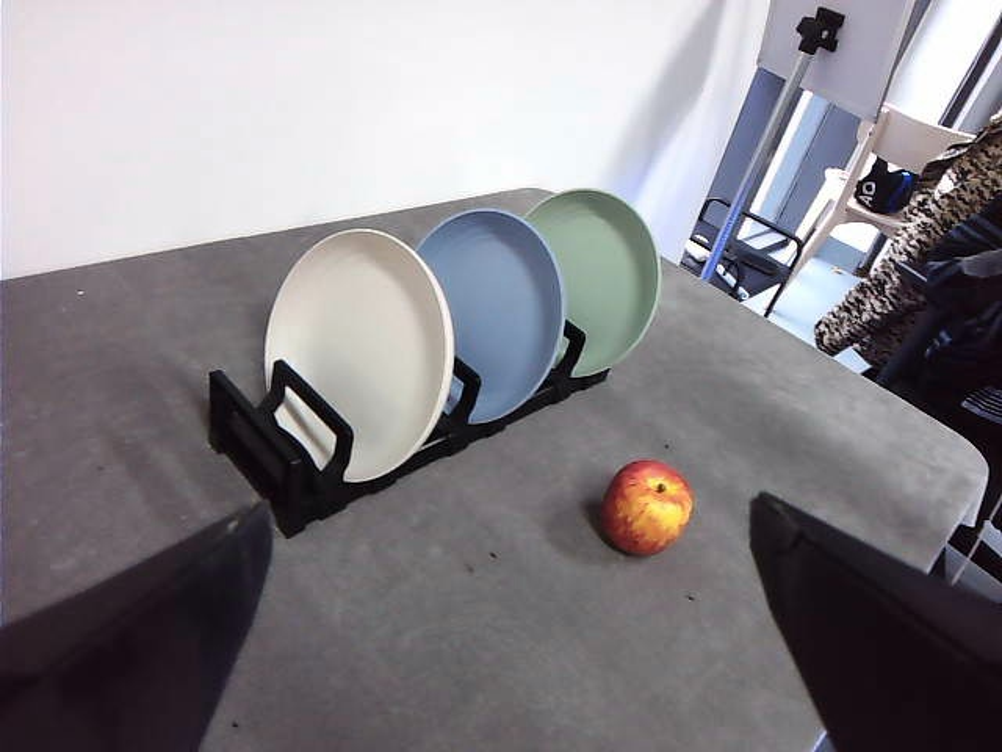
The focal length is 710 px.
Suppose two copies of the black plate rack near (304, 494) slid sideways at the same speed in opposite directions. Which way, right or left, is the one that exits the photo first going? Left.
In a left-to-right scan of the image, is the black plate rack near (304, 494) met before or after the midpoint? Before.
